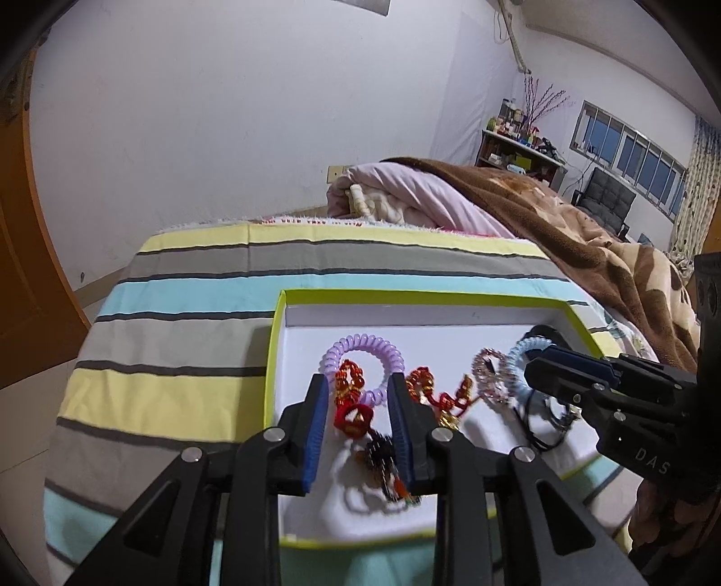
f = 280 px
Locate a red knotted ornament with one point. Answer unknown if you can't see it.
Answer: (353,408)
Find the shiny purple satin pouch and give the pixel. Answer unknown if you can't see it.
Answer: unknown
Point to the striped bedspread. Answer unknown if you can't see it.
Answer: (180,325)
Is the distance from the camera to the point at (242,314) greater than the distance to the green-rimmed white tray at (280,311)? Answer yes or no. Answer unknown if you can't see it.
Answer: yes
